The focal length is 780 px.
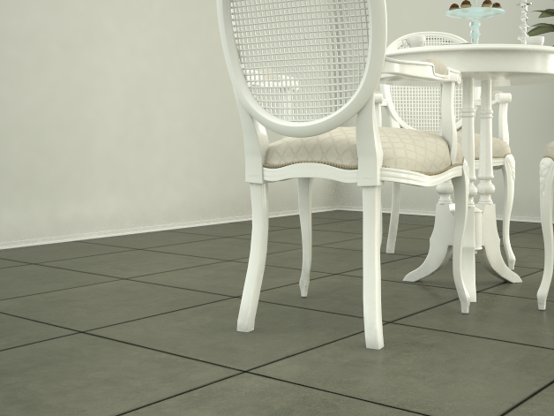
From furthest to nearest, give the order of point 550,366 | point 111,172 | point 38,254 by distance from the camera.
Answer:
point 111,172 → point 38,254 → point 550,366

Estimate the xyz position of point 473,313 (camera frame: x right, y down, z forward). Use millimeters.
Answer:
(603, 323, 2384)

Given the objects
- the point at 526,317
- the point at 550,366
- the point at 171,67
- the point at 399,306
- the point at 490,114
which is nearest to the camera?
the point at 550,366

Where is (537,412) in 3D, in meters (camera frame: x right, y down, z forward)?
(0.51, 0.40, 1.51)

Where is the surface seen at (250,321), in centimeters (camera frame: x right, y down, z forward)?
(-7, 31, 218)

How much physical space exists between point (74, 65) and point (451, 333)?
2.82 metres

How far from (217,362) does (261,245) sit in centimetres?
40

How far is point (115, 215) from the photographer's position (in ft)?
14.7

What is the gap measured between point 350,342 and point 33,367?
2.57 feet

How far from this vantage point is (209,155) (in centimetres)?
502

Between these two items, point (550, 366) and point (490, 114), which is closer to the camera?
point (550, 366)

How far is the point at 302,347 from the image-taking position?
79.2 inches

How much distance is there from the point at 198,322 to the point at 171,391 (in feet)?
2.07

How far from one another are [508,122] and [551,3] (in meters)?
0.81

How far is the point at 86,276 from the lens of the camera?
3124mm

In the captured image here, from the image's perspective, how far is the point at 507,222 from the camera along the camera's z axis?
10.4 ft

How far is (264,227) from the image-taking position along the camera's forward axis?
218 centimetres

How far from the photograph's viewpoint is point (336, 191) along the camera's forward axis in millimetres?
6098

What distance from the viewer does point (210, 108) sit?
5.00 metres

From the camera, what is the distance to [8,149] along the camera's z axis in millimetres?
3949

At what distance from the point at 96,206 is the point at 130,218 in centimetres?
25

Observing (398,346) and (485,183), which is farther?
(485,183)

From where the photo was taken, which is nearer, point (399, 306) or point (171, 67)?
point (399, 306)
